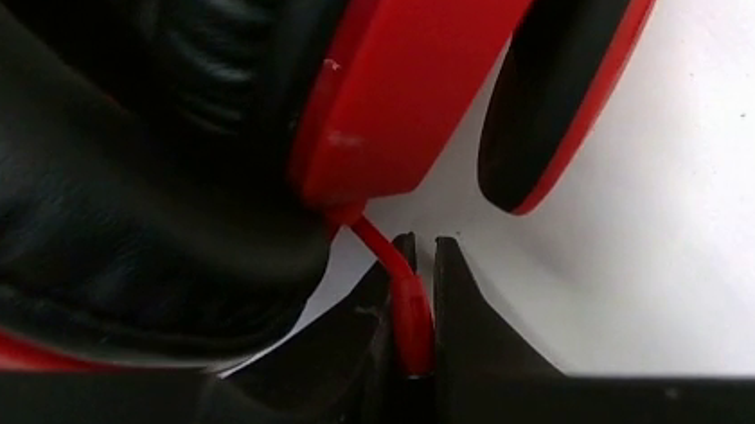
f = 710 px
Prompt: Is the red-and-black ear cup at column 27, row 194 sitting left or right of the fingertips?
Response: Left.

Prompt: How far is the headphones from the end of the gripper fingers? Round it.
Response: 0.08 m.

